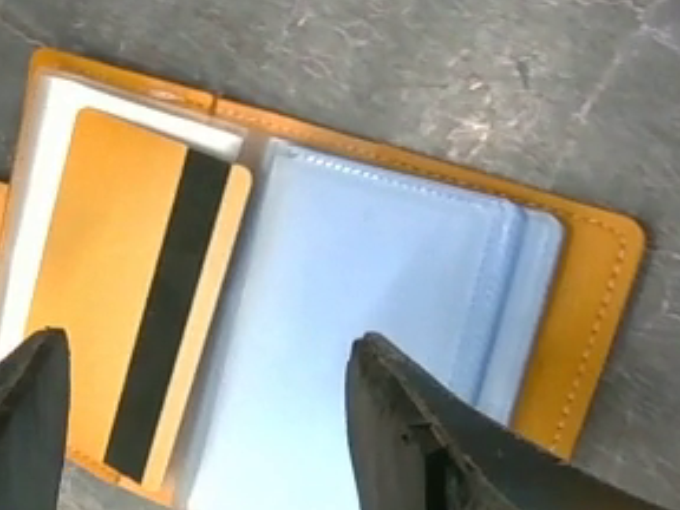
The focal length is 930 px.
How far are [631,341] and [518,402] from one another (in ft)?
0.083

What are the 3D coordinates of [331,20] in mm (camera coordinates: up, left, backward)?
(54, 2, -215)

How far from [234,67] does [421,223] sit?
64mm

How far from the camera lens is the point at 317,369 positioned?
0.691 ft

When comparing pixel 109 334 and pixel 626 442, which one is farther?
pixel 109 334

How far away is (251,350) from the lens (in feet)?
0.715

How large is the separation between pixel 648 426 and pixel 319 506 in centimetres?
7.2

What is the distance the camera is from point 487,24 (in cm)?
20.0

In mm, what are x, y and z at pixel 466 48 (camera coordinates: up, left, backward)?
(44, -26, -202)

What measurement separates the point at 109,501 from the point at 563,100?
15.6cm

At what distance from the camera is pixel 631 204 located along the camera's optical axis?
0.190m

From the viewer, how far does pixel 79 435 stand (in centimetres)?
23.7

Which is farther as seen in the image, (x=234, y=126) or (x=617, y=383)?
(x=234, y=126)

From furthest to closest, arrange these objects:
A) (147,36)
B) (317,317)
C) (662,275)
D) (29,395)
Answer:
1. (147,36)
2. (317,317)
3. (662,275)
4. (29,395)

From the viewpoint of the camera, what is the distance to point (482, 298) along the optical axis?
195mm

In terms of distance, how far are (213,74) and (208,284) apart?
0.174ft

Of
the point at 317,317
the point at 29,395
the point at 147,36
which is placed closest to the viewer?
the point at 29,395

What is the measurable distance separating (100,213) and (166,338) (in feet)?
0.119

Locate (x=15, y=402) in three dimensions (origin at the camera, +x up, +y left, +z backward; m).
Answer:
(-0.018, 0.039, -0.108)

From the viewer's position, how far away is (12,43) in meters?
0.256

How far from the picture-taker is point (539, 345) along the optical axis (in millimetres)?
196

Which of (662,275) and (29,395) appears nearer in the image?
(29,395)

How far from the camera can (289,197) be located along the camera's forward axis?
212 mm
